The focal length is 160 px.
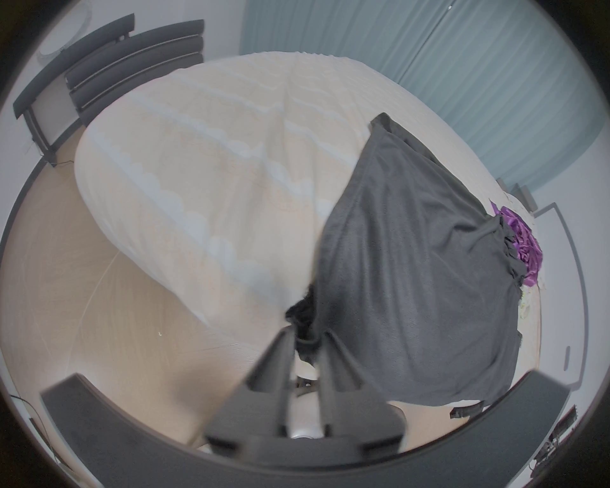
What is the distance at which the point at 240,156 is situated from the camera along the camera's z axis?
12.3cm

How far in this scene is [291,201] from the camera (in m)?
0.122

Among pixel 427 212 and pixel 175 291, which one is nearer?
pixel 175 291

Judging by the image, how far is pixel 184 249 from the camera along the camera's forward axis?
0.310 feet

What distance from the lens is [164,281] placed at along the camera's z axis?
0.097 m

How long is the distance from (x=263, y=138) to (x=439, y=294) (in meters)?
0.223

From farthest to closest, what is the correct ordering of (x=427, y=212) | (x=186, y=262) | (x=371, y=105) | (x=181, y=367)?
(x=181, y=367) > (x=371, y=105) > (x=427, y=212) > (x=186, y=262)

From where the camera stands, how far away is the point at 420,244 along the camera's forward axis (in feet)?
0.461

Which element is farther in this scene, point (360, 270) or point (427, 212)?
point (427, 212)

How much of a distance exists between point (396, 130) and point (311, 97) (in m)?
0.146

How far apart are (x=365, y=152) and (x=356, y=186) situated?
0.216ft

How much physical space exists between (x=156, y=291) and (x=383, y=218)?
2.044ft

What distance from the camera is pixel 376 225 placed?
13.3 centimetres

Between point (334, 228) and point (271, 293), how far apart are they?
0.211 ft

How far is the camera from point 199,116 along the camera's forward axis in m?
0.128

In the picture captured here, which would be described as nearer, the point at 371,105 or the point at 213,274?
the point at 213,274

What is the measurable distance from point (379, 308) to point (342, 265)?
0.046 meters

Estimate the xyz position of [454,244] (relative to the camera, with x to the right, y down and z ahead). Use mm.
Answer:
(190, 0, 163)

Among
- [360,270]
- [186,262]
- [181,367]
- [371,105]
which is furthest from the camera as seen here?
[181,367]

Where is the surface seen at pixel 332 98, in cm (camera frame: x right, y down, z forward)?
(4.9, -25.0, 22.4)

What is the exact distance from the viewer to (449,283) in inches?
5.41

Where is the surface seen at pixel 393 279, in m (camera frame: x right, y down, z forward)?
(0.071, 0.028, 0.120)

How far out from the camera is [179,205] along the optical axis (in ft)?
0.322
